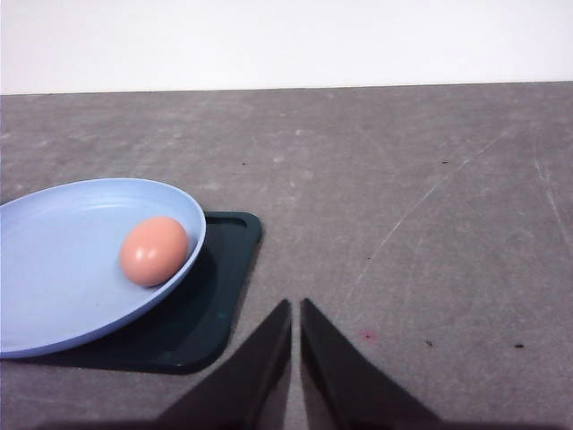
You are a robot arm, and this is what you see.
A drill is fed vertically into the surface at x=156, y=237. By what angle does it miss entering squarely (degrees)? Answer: 14°
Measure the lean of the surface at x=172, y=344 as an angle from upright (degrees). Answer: 88°
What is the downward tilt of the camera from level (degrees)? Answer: 34°
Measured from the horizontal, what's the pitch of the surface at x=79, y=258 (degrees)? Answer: 3°
